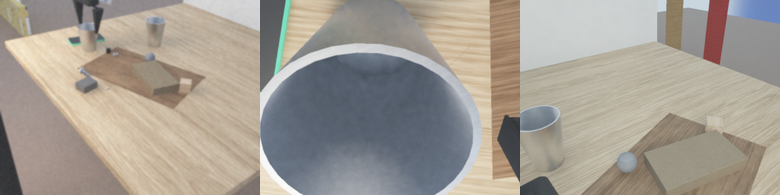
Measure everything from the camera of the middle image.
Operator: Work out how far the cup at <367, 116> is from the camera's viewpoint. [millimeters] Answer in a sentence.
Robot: Along the camera's viewing axis, the cup at <367, 116> is 177 mm out.
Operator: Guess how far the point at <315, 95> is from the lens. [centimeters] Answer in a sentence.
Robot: In camera coordinates, the point at <315, 95> has a depth of 16.0 cm.
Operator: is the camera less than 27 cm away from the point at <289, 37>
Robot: Yes
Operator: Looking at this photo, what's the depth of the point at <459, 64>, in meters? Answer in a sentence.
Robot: In this image, the depth of the point at <459, 64> is roughly 0.207 m.
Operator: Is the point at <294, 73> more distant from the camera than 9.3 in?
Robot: No
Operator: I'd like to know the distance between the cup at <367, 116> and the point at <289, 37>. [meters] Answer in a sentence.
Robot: The straight-line distance between the cup at <367, 116> and the point at <289, 37> is 0.075 m.
